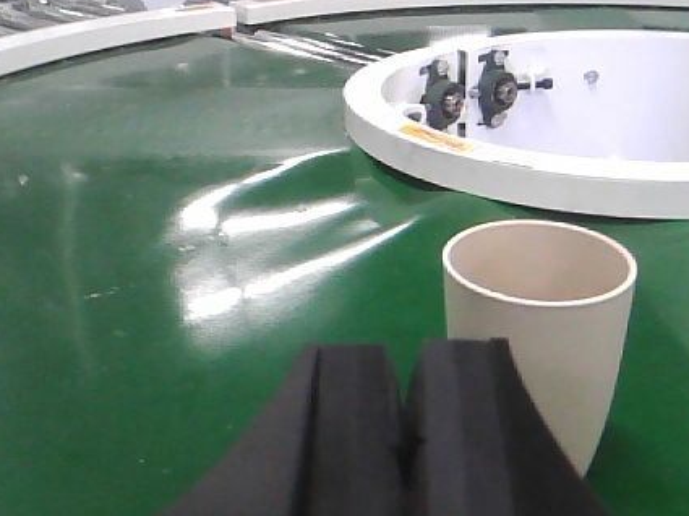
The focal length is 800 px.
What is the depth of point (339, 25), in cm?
143.5
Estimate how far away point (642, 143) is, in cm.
115.1
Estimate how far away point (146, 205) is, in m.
0.643
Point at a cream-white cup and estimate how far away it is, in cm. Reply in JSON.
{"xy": [545, 286], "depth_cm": 36.2}
